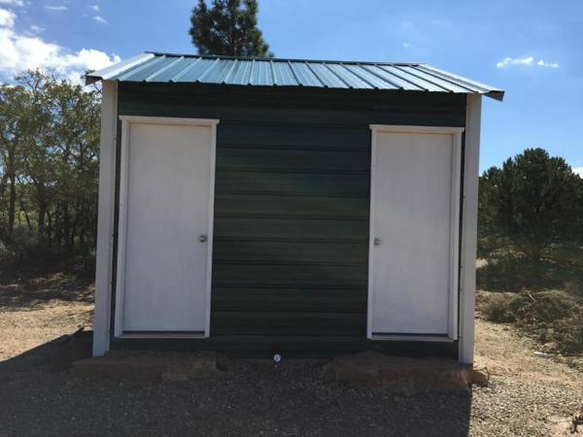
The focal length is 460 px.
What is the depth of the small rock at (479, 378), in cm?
436.7
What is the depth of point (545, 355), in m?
5.609
